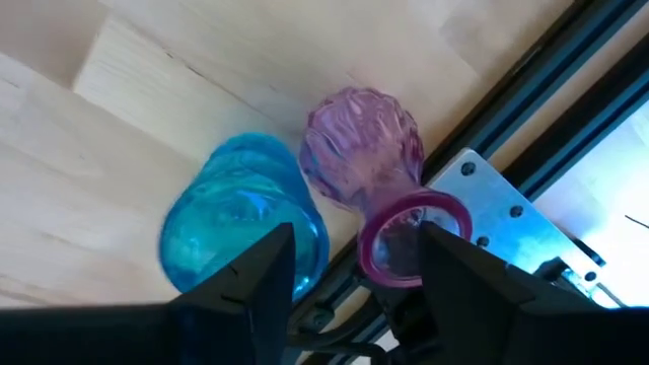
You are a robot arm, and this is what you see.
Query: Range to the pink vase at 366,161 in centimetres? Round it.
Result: 12 centimetres
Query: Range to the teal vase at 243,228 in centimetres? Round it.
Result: 12 centimetres
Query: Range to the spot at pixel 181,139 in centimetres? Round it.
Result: 19 centimetres
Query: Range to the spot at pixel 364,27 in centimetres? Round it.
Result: 17 centimetres
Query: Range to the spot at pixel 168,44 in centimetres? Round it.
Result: 17 centimetres
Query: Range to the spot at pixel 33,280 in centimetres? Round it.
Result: 22 centimetres
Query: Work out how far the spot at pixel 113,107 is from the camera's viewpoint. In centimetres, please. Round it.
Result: 18 centimetres
